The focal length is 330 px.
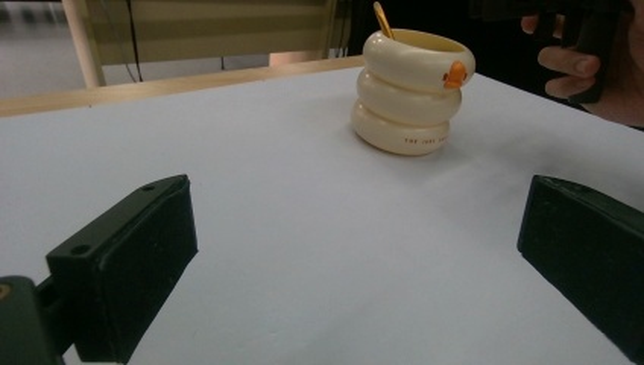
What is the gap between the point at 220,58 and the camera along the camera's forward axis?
243.1cm

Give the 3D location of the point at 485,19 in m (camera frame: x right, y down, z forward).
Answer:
(0.146, -0.146, 0.293)

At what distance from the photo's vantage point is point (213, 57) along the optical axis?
1.61m

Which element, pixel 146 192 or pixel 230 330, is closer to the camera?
pixel 146 192

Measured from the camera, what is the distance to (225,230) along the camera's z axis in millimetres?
216

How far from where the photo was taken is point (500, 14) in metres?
0.29

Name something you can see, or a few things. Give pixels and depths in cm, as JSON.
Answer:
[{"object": "holder", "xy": [412, 90], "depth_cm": 28.6}]

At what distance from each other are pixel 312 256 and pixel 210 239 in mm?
65

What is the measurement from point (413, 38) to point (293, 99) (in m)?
0.15

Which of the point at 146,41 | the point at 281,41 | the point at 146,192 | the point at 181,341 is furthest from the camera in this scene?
the point at 281,41

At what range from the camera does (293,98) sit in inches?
16.12

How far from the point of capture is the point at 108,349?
0.197ft

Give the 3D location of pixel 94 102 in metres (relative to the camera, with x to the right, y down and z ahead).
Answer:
(-0.256, -0.090, 0.369)

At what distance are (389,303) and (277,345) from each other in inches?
2.66

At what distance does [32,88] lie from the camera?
1.82 metres

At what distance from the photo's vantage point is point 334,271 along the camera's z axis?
0.20m

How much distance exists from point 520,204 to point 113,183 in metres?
0.33

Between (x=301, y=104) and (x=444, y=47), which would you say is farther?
(x=301, y=104)
